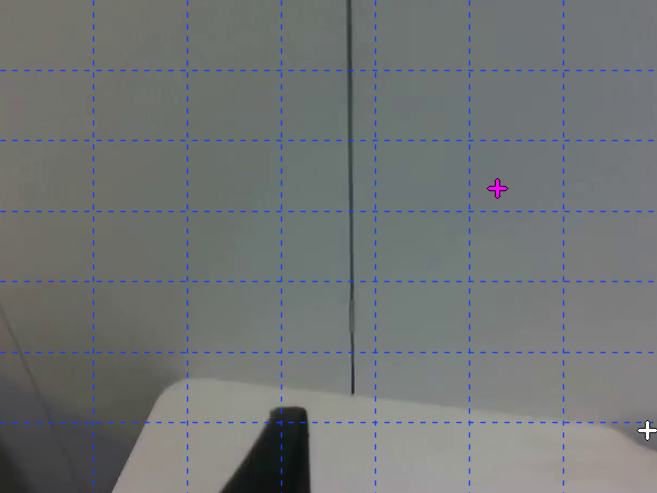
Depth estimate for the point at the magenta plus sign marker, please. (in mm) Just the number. 558
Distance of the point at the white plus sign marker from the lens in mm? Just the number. 707
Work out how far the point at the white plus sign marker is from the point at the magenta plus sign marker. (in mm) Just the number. 343
